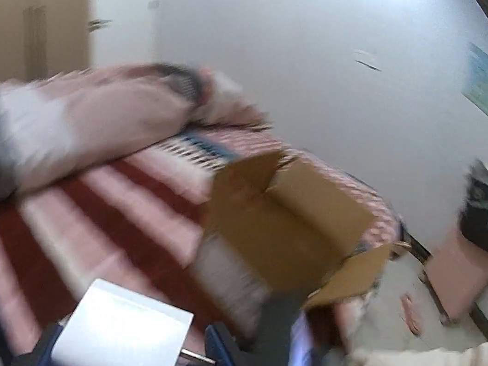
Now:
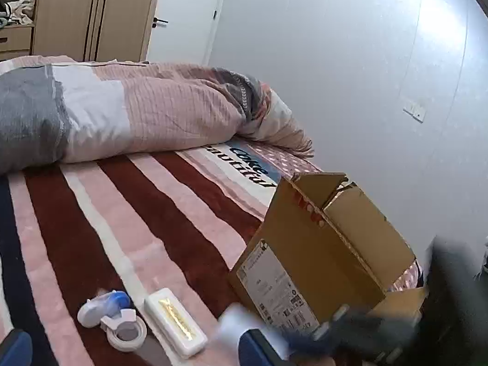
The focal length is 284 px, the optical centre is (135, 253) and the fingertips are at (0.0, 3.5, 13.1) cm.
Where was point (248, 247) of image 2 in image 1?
[202, 239]
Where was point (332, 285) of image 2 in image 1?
[289, 260]
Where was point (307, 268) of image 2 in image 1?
[261, 248]
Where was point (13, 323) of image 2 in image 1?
[0, 355]
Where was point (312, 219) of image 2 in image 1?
[255, 201]
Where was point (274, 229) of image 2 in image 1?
[222, 217]
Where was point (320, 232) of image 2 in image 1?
[267, 211]
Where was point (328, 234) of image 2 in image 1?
[275, 211]
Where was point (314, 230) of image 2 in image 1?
[261, 210]
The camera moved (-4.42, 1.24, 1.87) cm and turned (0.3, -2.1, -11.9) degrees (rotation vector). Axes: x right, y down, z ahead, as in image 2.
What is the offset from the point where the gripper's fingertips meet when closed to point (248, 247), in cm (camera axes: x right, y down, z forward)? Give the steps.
Match in image 1: (202, 239)
Lens distortion: too large to triangulate
Estimated depth: about 32.7 cm
Right of the camera: about 13.7 cm
Down from the camera: about -0.7 cm
Offset = (right, down, depth) - fingertips = (13.7, -0.7, 32.7) - (0.0, 3.5, 13.1) = (13.7, -4.2, 19.6) cm
Between the fingers? no
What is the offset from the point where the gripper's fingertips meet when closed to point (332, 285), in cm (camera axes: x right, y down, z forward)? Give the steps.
Match in image 1: (289, 260)
Lens distortion: too large to triangulate
Estimated depth: about 21.3 cm
Right of the camera: about 18.0 cm
Down from the camera: about 2.9 cm
Offset = (right, down, depth) - fingertips = (18.0, 2.9, 21.3) - (0.0, 3.5, 13.1) = (18.0, -0.6, 8.2) cm
Between the fingers? no
